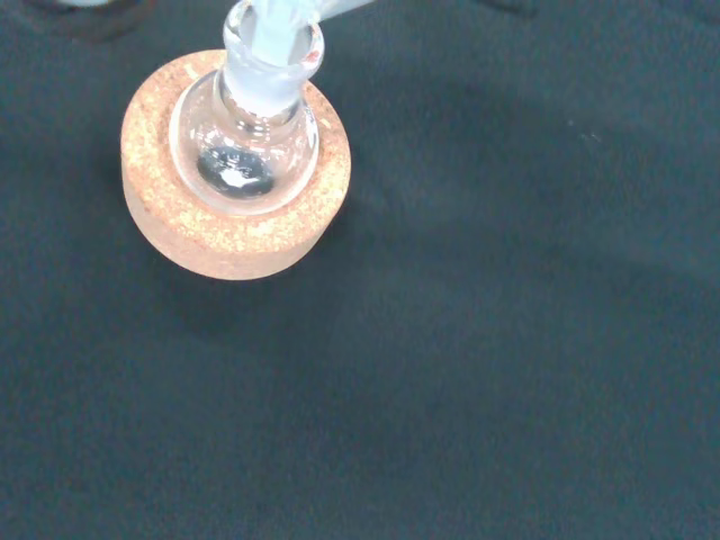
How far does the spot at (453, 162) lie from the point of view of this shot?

Depth: 0.298 m.

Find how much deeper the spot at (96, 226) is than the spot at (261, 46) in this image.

The spot at (96, 226) sits 0.059 m further back.

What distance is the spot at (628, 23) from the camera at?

Its depth is about 0.359 m.

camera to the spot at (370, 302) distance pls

About 0.266 m.

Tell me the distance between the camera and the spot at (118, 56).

Depth: 0.265 m.

